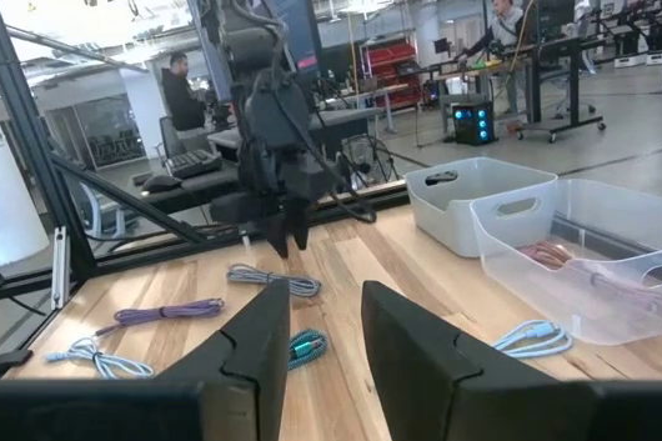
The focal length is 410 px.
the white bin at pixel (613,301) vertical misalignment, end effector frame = 0.109 meters down
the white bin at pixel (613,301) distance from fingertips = 0.327 meters
